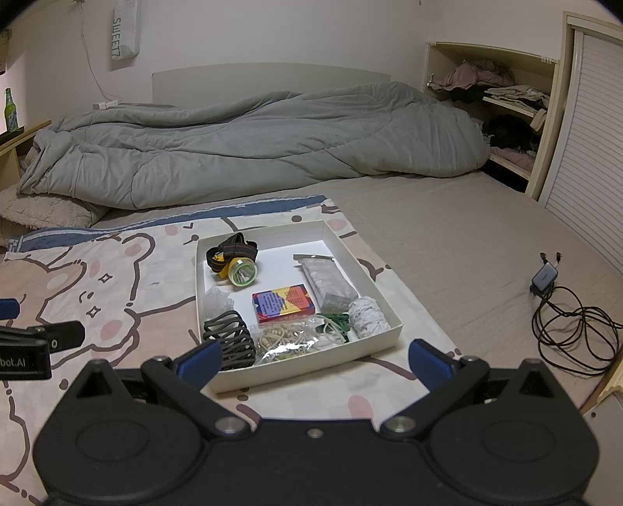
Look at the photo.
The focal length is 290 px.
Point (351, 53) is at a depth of 1136 millimetres.
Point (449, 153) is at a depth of 1012 millimetres.
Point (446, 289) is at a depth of 544 millimetres.
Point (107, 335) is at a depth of 385 millimetres.
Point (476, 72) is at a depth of 1068 millimetres.
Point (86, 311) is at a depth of 422 millimetres.
